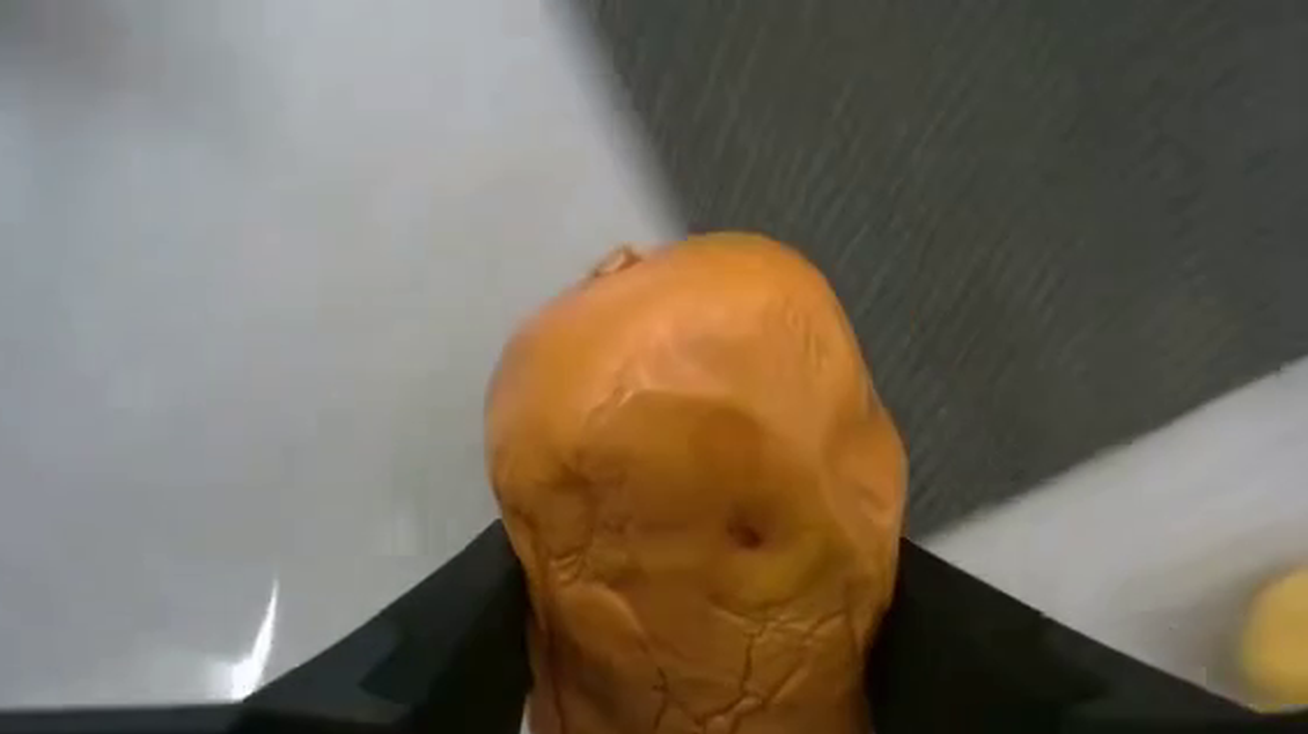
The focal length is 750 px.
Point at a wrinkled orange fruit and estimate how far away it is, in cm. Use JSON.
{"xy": [697, 577], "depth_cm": 7.6}
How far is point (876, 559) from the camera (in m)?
0.079
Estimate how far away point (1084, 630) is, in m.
0.184
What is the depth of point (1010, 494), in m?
0.180
